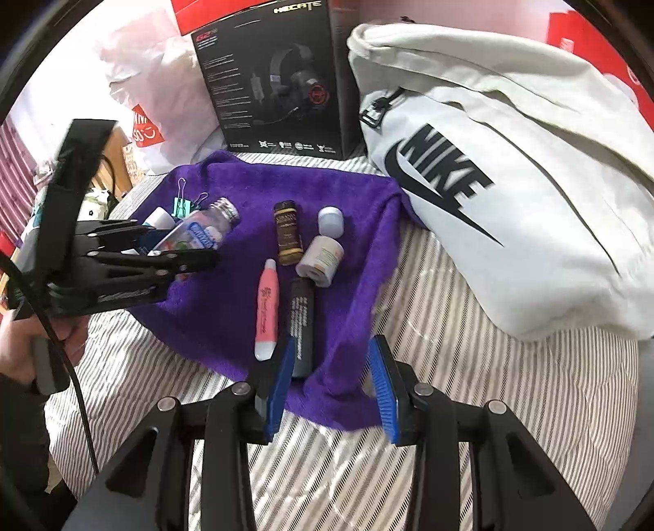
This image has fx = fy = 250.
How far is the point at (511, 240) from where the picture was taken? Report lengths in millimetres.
~126 mm
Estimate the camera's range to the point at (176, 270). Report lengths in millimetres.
~154 mm
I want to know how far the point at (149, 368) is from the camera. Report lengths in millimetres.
~182 mm
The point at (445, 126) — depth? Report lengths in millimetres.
~154 mm
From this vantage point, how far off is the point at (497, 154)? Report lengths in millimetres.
~122 mm
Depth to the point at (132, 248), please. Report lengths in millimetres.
~173 mm
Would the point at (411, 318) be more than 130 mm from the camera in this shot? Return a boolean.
True
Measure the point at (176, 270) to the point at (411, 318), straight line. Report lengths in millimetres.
~181 mm
